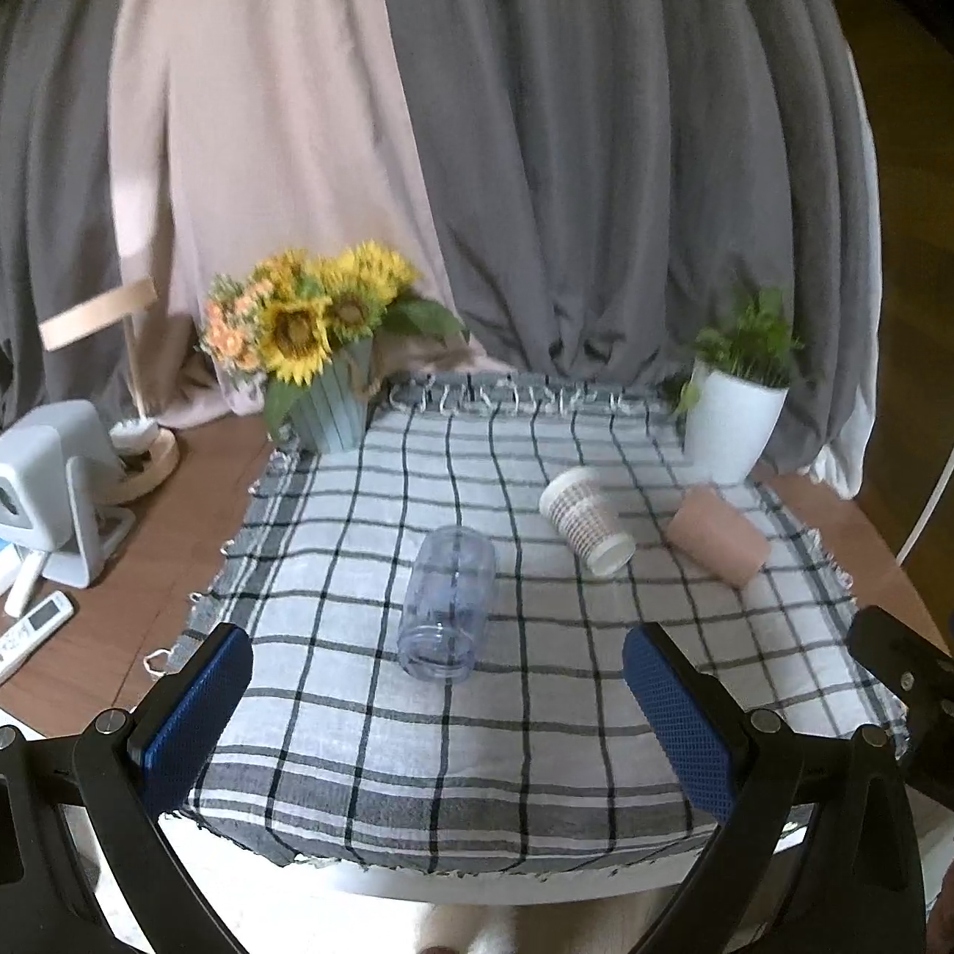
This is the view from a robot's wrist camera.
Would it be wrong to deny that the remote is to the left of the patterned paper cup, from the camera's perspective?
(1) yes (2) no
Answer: (1)
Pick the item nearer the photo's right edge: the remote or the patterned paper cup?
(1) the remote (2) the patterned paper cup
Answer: (2)
